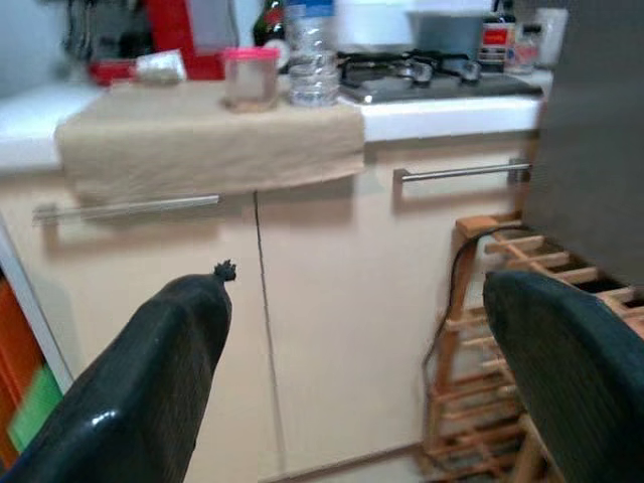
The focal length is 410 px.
**Do you have the counter cabinets in sight? Yes or no?**
yes

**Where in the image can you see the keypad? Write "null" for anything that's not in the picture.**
null

**Need to know if the spot at (156, 341) is further from the camera than the spot at (475, 155). Yes or no?**
no

**How far off is the stove from whoever took this picture? Write numbers in words. Write "null" for anything that's not in the picture.**
sixty-one centimetres

